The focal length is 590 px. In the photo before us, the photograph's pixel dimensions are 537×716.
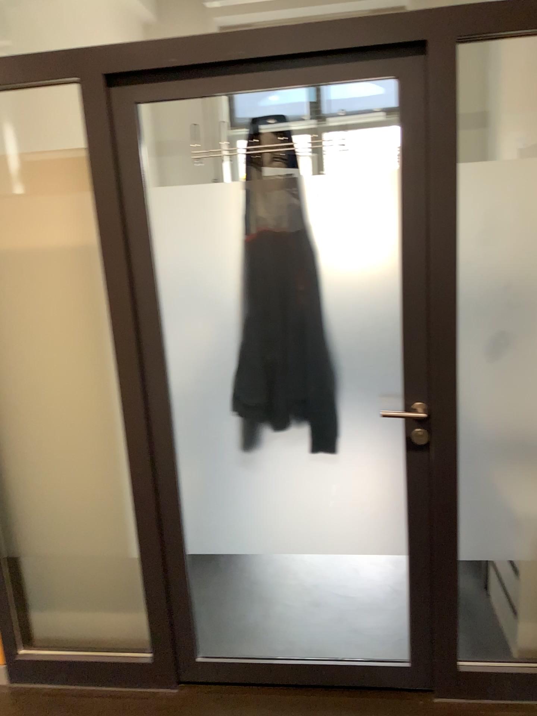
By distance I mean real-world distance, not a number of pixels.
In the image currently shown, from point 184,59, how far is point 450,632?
1.97m

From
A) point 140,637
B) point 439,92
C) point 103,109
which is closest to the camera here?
point 439,92

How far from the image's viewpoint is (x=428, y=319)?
1.74 metres

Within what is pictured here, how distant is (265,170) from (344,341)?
574 mm

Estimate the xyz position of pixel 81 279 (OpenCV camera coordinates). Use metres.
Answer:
(-0.61, -0.23, 1.93)

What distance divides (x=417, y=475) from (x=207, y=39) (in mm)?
1420

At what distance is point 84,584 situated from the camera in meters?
2.24

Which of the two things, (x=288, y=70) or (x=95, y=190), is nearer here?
(x=288, y=70)

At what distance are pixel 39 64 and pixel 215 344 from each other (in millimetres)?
952

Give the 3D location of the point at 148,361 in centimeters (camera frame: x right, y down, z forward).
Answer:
(-38, 3, 189)

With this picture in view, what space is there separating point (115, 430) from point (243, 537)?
0.56 metres

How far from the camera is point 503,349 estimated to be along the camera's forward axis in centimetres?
175

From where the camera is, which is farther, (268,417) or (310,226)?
(268,417)

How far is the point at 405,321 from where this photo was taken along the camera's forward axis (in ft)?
5.82

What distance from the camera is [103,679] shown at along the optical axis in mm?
2148

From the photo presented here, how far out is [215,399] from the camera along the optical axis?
1919mm

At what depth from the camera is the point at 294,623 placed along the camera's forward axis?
2.41 m

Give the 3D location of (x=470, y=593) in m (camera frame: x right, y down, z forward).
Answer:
(0.81, 0.97, 2.37)

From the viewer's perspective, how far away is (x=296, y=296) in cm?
184

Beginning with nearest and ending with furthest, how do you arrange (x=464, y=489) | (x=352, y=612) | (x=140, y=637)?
(x=464, y=489), (x=140, y=637), (x=352, y=612)

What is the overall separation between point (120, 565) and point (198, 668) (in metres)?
0.46

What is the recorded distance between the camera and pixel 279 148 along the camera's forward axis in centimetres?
178

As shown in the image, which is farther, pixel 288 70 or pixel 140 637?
pixel 140 637
